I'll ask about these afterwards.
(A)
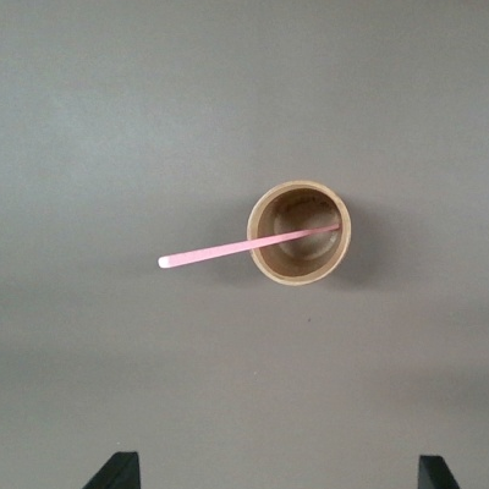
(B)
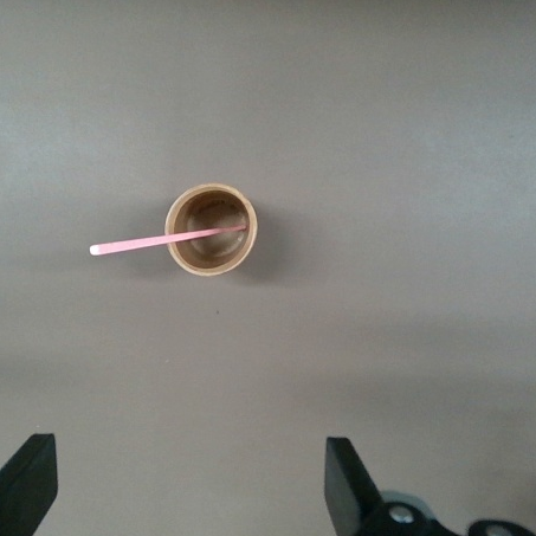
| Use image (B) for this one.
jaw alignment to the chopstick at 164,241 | left 40 mm and up 67 mm |
